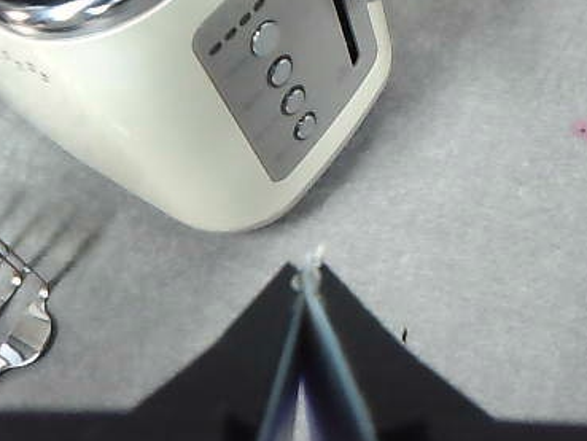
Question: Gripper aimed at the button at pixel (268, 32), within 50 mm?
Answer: Yes

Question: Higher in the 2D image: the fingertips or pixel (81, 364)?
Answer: The fingertips

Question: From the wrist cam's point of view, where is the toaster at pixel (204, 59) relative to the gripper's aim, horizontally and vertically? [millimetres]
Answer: Left 39 mm and up 9 mm

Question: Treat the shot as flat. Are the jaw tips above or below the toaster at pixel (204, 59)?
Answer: Below

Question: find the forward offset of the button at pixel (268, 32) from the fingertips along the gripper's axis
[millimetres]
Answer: Roughly 144 mm

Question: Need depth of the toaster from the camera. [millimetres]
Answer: Roughly 246 mm

